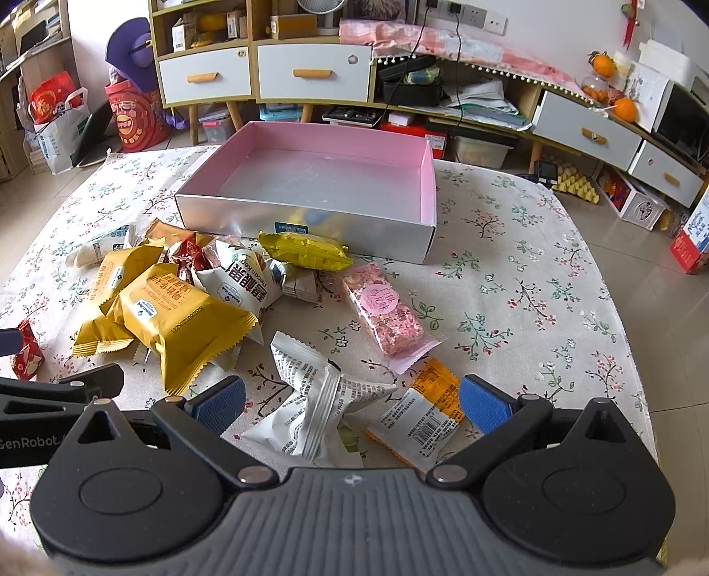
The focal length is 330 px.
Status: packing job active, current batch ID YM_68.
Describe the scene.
A table with a floral cloth holds a pile of wrapped snack packets and an open pink and silver box. A black gripper with blue pads reaches in from the bottom of the view. Behind the table are shelves and white drawers with various household items.
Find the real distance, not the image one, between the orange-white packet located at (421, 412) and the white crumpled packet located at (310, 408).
7.9 cm
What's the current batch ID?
The current batch ID is YM_68.
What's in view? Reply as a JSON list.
["open box", "snack packets", "floral tablecloth", "table", "black gripper", "drawers", "shelves", "power sockets", "plastic bag"]
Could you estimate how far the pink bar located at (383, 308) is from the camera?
23.2 cm
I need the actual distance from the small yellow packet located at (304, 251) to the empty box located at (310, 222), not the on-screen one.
7.3 cm
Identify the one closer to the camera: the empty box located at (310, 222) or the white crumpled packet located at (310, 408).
the white crumpled packet
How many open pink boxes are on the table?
There is one open pink box on the table.
